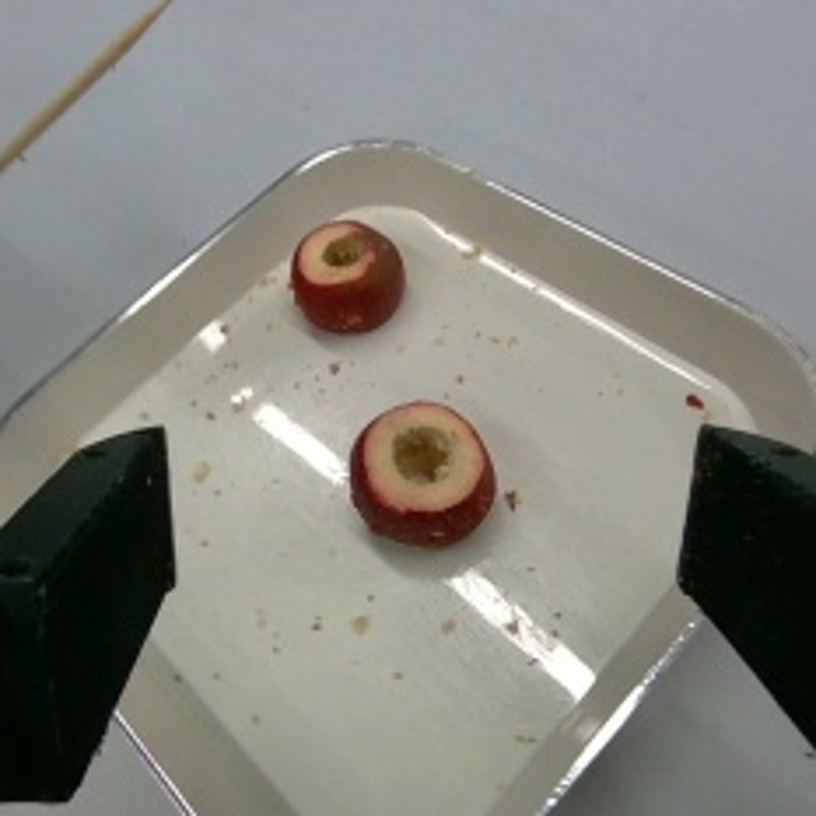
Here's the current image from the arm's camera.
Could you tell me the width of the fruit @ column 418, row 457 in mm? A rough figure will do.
28
